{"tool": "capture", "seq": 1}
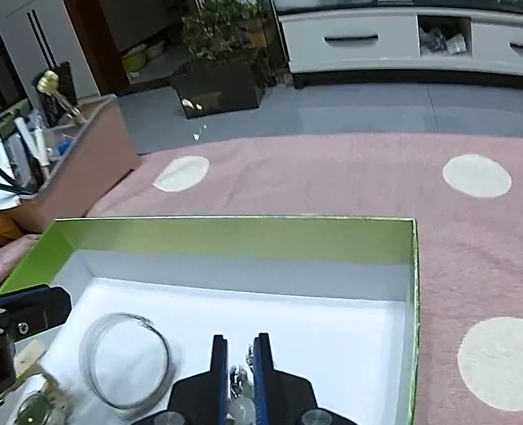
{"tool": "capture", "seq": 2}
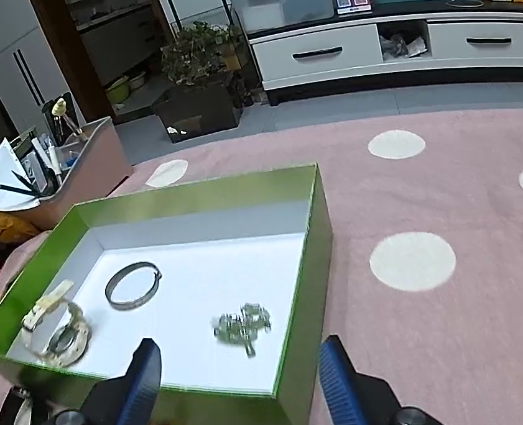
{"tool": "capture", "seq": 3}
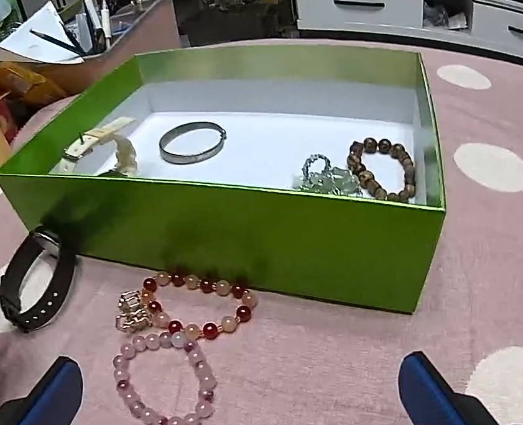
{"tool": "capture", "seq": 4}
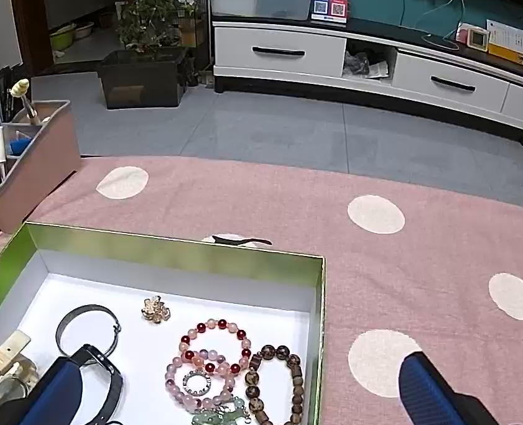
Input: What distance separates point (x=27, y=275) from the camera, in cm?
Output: It's about 31.2 centimetres away.
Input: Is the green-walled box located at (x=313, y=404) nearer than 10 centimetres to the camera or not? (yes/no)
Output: No.
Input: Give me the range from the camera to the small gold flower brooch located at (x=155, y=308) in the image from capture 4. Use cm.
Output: Looks like 31.6 centimetres.
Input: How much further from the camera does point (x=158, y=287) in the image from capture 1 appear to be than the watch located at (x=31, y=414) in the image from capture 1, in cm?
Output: by 10.8 centimetres
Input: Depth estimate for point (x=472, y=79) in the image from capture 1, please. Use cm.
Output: It's roughly 147.6 centimetres from the lens.
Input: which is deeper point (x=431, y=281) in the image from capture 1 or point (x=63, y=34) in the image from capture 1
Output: Point (x=63, y=34) in the image from capture 1 is farther.
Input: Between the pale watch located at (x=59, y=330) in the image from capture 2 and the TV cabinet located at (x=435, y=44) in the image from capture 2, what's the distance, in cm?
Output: My estimate is 178.4 centimetres.
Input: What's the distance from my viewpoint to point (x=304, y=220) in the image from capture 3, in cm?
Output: Looks like 16.4 centimetres.
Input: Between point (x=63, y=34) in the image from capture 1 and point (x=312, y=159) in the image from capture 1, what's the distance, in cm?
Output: 255.6 centimetres or so.
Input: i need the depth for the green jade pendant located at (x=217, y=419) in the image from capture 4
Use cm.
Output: Close to 24.5 centimetres.
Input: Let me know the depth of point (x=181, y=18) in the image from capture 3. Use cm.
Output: The depth is 279.6 centimetres.
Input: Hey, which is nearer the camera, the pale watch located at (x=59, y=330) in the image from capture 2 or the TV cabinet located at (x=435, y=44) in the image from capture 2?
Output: Should be the pale watch.
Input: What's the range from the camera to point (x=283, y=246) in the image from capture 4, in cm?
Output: That's 40.4 centimetres.
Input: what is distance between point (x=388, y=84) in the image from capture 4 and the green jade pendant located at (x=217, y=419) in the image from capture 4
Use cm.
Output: Roughly 171.4 centimetres.
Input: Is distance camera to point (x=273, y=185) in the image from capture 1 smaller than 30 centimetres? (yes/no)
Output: No.
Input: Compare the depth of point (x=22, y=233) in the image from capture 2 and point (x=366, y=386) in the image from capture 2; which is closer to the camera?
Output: Going with point (x=366, y=386) in the image from capture 2.
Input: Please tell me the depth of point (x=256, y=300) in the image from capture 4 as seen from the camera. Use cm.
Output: Somewhere near 33.0 centimetres.
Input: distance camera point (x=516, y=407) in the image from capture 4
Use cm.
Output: Approximately 25.5 centimetres.
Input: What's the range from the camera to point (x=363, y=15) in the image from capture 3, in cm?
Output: It's roughly 157.4 centimetres from the lens.
